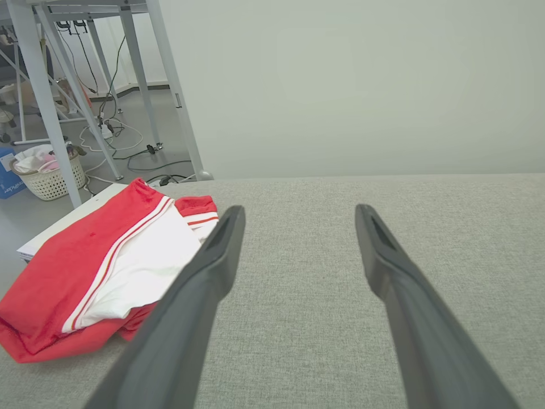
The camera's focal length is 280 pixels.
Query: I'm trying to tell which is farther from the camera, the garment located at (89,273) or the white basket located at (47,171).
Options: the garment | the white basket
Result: the white basket
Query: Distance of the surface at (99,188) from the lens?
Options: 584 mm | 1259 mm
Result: 1259 mm
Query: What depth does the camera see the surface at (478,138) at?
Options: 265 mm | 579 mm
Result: 579 mm
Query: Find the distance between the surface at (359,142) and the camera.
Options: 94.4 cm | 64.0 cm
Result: 64.0 cm
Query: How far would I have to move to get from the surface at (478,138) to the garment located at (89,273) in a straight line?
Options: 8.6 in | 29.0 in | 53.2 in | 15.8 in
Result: 29.0 in
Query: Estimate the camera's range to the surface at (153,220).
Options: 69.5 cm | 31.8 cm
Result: 31.8 cm
